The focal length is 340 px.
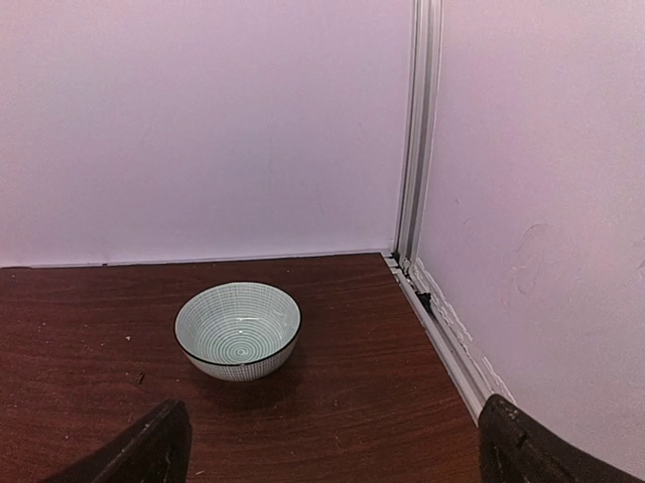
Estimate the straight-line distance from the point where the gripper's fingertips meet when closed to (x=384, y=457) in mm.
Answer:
178

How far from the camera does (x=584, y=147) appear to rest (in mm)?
202

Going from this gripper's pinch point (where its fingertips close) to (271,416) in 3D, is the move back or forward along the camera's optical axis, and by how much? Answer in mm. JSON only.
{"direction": "forward", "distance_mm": 166}

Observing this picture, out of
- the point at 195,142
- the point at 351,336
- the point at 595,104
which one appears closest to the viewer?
the point at 595,104

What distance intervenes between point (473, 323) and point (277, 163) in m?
0.328

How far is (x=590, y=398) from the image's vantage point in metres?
0.193

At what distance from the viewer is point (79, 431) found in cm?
20.9

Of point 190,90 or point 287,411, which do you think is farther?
point 190,90

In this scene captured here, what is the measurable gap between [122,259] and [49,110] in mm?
263

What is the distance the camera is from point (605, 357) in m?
0.184

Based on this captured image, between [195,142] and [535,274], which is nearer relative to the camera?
[535,274]

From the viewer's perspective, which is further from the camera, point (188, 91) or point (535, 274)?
point (188, 91)

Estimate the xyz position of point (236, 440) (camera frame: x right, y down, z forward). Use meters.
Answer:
(-0.072, 0.159, 0.232)

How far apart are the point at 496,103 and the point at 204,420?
0.404m

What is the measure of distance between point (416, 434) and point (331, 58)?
435 millimetres

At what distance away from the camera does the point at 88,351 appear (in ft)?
0.965

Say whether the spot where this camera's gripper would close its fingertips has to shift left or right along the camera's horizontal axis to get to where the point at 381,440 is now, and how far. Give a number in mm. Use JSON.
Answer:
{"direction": "right", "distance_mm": 41}

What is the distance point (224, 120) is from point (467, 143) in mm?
308

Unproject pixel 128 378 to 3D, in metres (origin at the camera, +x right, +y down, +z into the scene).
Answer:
(-0.192, 0.135, 0.273)

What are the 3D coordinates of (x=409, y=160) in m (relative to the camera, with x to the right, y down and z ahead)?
(0.117, -0.113, 0.470)

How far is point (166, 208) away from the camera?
0.459 meters

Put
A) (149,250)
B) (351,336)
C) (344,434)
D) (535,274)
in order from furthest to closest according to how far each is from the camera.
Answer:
1. (149,250)
2. (351,336)
3. (535,274)
4. (344,434)

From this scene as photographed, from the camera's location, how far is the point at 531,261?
0.274m

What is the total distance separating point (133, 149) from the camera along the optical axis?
16.28 inches

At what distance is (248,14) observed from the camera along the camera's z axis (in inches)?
14.33

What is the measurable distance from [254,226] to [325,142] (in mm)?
160

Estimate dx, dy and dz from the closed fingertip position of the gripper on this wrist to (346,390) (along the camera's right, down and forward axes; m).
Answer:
(0.015, 0.081, 0.193)
